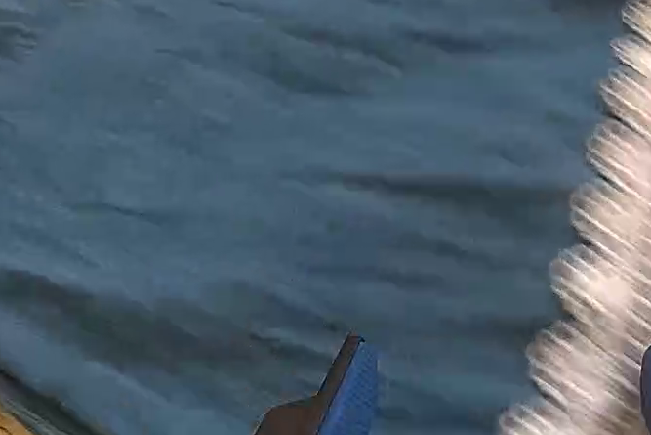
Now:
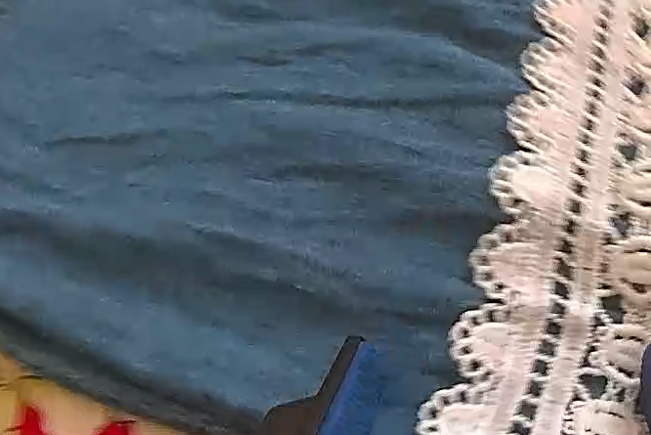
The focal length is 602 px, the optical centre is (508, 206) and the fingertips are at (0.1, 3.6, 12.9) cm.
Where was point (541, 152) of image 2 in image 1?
[605, 248]
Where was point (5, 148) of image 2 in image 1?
[25, 194]
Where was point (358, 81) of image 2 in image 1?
[418, 167]
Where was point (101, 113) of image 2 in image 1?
[133, 174]
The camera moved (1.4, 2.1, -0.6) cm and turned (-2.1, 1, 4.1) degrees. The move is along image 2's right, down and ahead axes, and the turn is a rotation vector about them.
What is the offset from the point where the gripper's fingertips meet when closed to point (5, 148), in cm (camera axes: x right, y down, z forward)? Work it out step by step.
Same point in image 1: (25, 194)
Lens distortion: too large to triangulate
Depth ~ 15.9 cm
Right of the camera ~ -18.1 cm
Down from the camera ~ -2.1 cm
From the fingertips = (right, down, depth) - fingertips = (-18.1, -2.1, 15.9) - (0.1, 3.6, 12.9) = (-18.2, -5.7, 3.0) cm
Between the fingers? no
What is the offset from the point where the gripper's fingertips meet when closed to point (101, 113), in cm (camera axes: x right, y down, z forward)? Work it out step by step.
Same point in image 1: (133, 174)
Lens distortion: too large to triangulate
Depth ~ 16.1 cm
Right of the camera ~ -13.2 cm
Down from the camera ~ -3.0 cm
From the fingertips = (right, down, depth) - fingertips = (-13.2, -3.0, 16.1) - (0.1, 3.6, 12.9) = (-13.3, -6.6, 3.2) cm
Between the fingers? no
